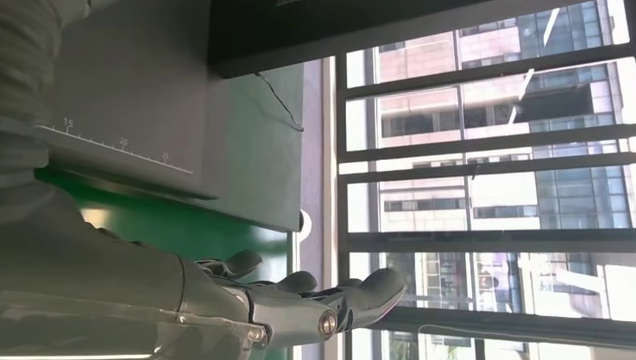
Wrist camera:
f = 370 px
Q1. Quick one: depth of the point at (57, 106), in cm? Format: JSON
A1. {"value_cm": 23.5}

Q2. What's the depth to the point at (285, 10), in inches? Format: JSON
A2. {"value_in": 13.6}

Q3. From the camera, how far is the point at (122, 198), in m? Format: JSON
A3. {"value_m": 0.333}

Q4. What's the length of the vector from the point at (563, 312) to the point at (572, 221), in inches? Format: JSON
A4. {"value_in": 13.5}

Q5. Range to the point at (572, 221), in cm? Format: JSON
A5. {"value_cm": 144.1}

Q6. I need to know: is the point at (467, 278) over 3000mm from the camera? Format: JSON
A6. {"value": false}

